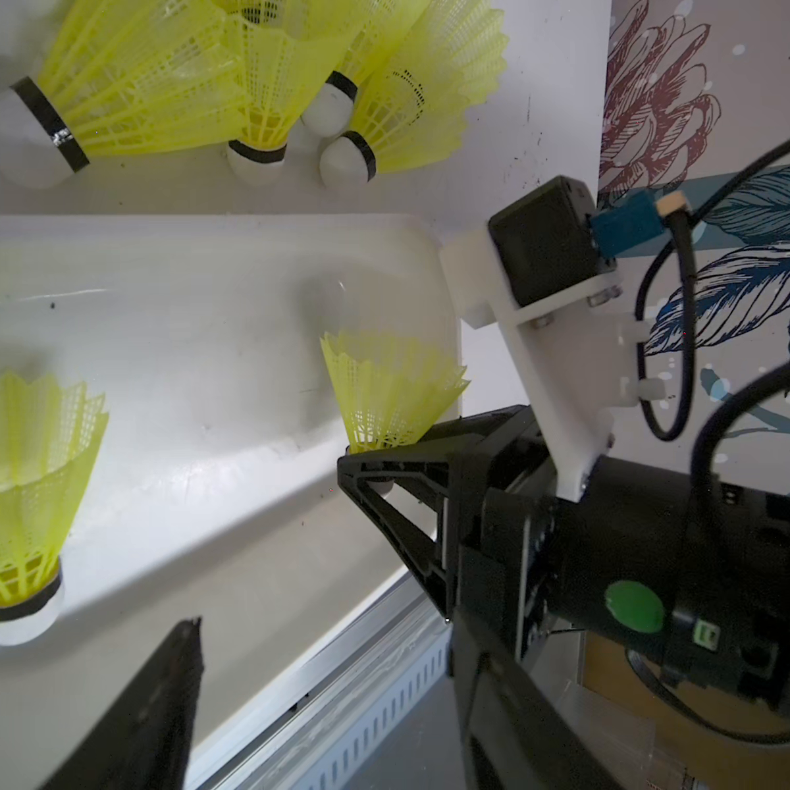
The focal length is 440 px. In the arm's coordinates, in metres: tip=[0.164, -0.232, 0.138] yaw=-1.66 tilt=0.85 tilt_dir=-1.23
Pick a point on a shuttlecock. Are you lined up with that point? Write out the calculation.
Shuttlecock: at (134, 86)
Where the gripper would land, going straight down: (114, 488)
Error right in the picture ≈ 0.000 m
Error up in the picture ≈ 0.127 m
Picture right, in the arm's axes = (cos(yaw), sin(yaw)) = (cos(-1.66), sin(-1.66)) = (-0.089, -0.996)
Picture up, in the arm's axes = (-sin(yaw), cos(yaw)) = (0.996, -0.089)
Move = error right · picture right + error up · picture up = 0.000 · (-0.089, -0.996) + 0.127 · (0.996, -0.089) = (0.126, -0.011) m
New position = tip + move = (0.164, -0.232) + (0.126, -0.011) = (0.290, -0.243) m
Length of the move = √(0.126² + (-0.011)²) = 0.126 m
Lined up (within 0.02 m)? 0.126 ≥ 0.02, so no
